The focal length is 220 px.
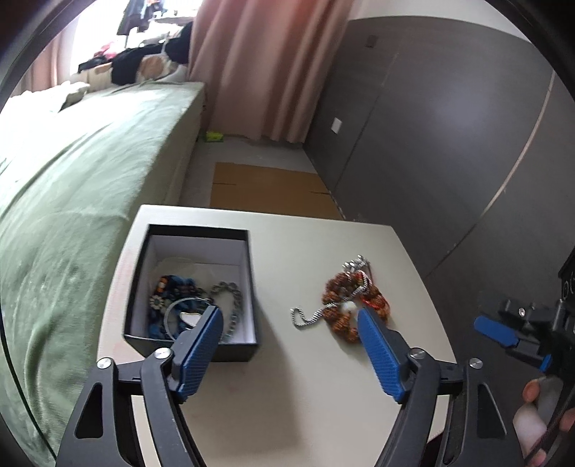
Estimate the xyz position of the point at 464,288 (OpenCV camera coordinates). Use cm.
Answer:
(52.3, 11.6, 50.0)

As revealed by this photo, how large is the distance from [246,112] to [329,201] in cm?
84.7

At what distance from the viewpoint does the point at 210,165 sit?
117.3 centimetres

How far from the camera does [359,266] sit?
0.300 m

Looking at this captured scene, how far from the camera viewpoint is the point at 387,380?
6.9cm

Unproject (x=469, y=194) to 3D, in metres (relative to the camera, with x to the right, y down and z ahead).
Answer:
(0.536, -0.165, 0.483)

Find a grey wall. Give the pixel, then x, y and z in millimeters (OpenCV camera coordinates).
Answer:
(449, 144), at (526, -346, 523)

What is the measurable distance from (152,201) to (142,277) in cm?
30.4

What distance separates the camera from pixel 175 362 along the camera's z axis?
0.211 feet

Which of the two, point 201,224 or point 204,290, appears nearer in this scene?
point 204,290

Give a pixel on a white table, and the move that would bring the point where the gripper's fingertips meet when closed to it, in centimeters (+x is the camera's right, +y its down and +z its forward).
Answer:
(288, 377), offset (-0.1, 8.7, 5.4)

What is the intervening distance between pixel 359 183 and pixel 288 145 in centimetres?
87.8

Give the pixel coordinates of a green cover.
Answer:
[72, 187]

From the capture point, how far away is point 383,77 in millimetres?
750

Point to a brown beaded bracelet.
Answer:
(341, 295)

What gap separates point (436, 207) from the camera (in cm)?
60.6

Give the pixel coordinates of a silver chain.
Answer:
(231, 289)

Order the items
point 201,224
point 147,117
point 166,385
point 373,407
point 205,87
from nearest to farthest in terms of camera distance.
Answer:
point 166,385, point 373,407, point 201,224, point 147,117, point 205,87

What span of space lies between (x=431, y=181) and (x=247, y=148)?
3.980ft

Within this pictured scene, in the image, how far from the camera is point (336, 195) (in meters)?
1.207

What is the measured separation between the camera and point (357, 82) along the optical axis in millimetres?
940

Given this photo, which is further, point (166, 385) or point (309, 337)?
point (309, 337)
